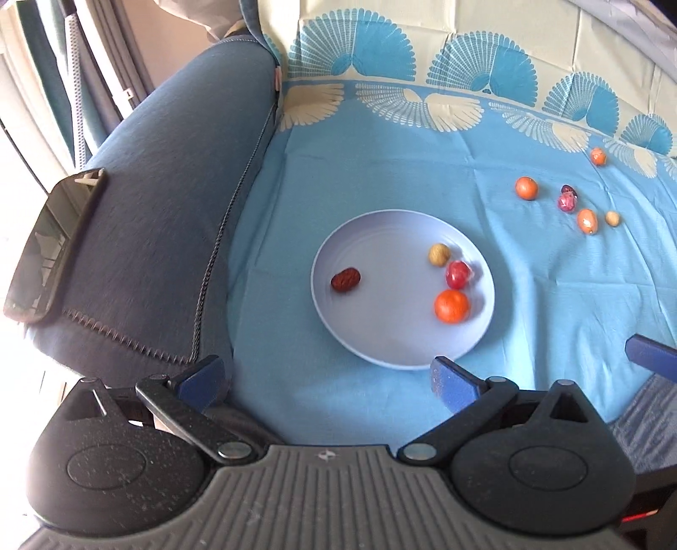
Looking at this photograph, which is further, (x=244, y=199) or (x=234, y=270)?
(x=244, y=199)

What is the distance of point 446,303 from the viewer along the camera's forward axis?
302 mm

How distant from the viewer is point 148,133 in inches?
11.23

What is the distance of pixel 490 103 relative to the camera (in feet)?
1.81

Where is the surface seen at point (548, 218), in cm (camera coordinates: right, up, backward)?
(33.4, 9.9, -39.3)

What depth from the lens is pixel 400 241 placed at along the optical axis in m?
0.37

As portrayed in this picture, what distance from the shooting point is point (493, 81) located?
1.709ft

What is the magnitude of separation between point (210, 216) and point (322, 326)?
173mm

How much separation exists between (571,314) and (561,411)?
1.055 ft

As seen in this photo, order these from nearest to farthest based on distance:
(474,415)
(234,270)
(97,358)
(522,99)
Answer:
(474,415) → (97,358) → (234,270) → (522,99)

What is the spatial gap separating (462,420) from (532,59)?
30.60 inches

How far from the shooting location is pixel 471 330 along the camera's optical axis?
29.8 centimetres

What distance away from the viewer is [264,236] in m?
0.38

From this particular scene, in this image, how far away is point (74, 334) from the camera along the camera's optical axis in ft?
0.56

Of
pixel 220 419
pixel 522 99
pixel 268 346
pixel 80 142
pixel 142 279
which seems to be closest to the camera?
pixel 142 279

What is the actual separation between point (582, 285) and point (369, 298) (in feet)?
0.99

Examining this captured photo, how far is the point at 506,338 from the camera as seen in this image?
0.30m

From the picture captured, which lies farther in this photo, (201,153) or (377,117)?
(377,117)

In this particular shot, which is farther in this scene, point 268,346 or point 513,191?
point 513,191

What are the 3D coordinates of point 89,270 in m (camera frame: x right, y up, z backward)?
(-0.191, 0.010, -0.196)

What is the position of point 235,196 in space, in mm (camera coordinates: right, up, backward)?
(-125, 114, -392)

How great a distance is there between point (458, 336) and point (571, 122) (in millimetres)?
689

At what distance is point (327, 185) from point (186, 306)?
26.3 centimetres
